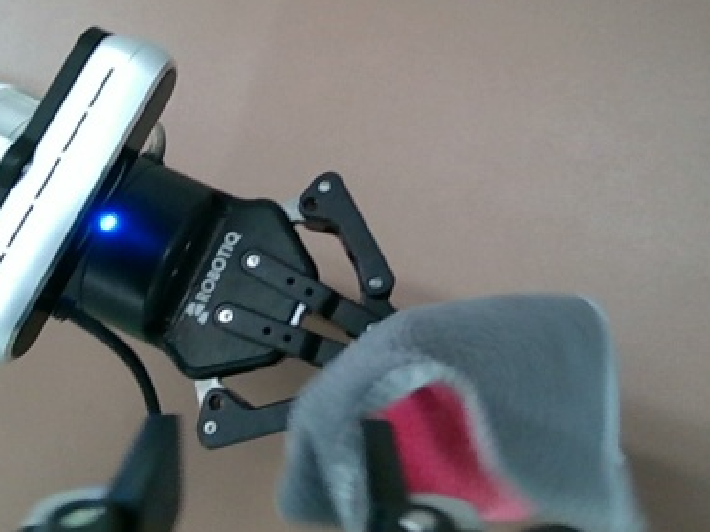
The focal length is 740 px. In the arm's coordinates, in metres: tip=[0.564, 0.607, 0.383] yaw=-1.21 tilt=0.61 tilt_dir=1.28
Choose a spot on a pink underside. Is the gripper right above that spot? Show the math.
Pink underside: pixel (441, 460)
Going straight down, the gripper lands at: (327, 448)
Offset right in the image: about 0.020 m
Offset up in the image: about -0.006 m
Image right, in the arm's axes = (cos(yaw), sin(yaw)) = (cos(-1.21), sin(-1.21)) = (0.353, -0.936)
Image up, in the arm's axes = (-sin(yaw), cos(yaw)) = (0.936, 0.353)
Move = offset right * image right + offset up * image up = 0.020 * (0.353, -0.936) + (-0.006) * (0.936, 0.353) = (0.001, -0.021) m
Target = tip + move = (0.564, 0.607) + (0.001, -0.021) = (0.565, 0.586) m
Length of the move = sqrt(0.001^2 + (-0.021)^2) = 0.021 m
Lined up (within 0.02 m)? 0.021 >= 0.02, so no
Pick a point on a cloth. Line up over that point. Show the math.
Cloth: pixel (496, 387)
Going straight down, the gripper lands at: (327, 448)
Offset right in the image: about 0.035 m
Offset up in the image: about 0.014 m
Image right, in the arm's axes = (cos(yaw), sin(yaw)) = (cos(-1.21), sin(-1.21)) = (0.353, -0.936)
Image up, in the arm's axes = (-sin(yaw), cos(yaw)) = (0.936, 0.353)
Move = offset right * image right + offset up * image up = 0.035 * (0.353, -0.936) + 0.014 * (0.936, 0.353) = (0.025, -0.028) m
Target = tip + move = (0.564, 0.607) + (0.025, -0.028) = (0.589, 0.579) m
Length of the move = sqrt(0.025^2 + (-0.028)^2) = 0.038 m
Lined up already (within 0.02 m)? 0.038 >= 0.02, so no
